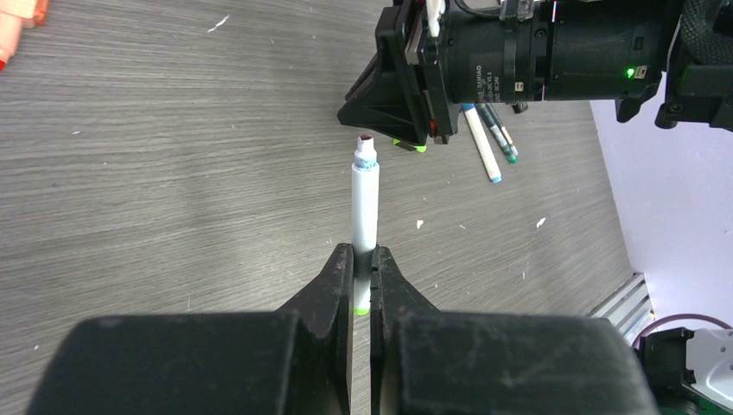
Estimate the camera's range to the spot at pixel (216, 249).
A) 100.0 centimetres
B) 25.0 centimetres
C) 50.0 centimetres
B
what depth is the spot at pixel (404, 378) at
A) 5.2 centimetres
B) 14.4 centimetres
C) 8.7 centimetres
D) 3.1 centimetres
D
Between the spot at pixel (404, 378) and the spot at pixel (146, 80), what's the distance?
A) 52.8 centimetres
B) 14.2 centimetres
C) 27.4 centimetres
D) 7.3 centimetres
C
